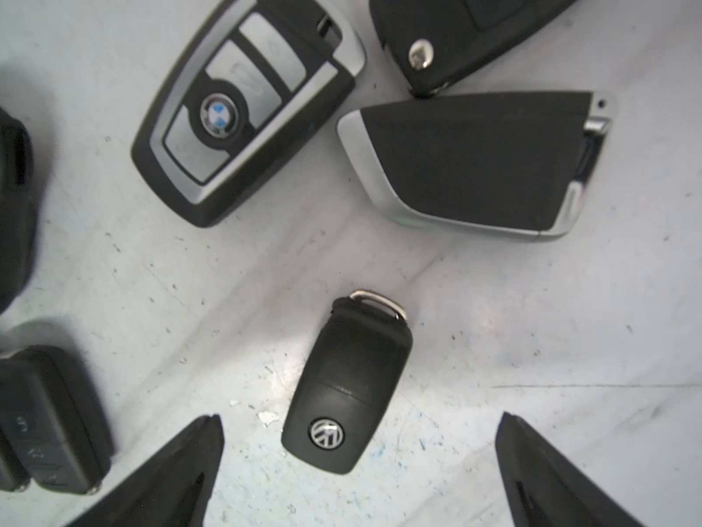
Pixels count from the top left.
Input: From the fingertips, how far forward (along the gripper axis) is the silver-edged key at (474, 164)? No need to be exact.
Output: Approx. 3 cm
Input: Is the BMW key at (245, 114) on the gripper's right or left side?
Output: Left
Input: Would a 1.5 cm advance of the TCP along its approach vector fall short of the BMW key at (245, 114)?
Output: Yes
Input: Give the two-axis move, ignoring depth, that centers the gripper on the silver-edged key at (474, 164). No need to be exact.
Output: 3 cm to the right; 7 cm up
Input: what is distance of the VW key at (350, 388) to the camera
No need to be exact.
Output: Approx. 10 cm
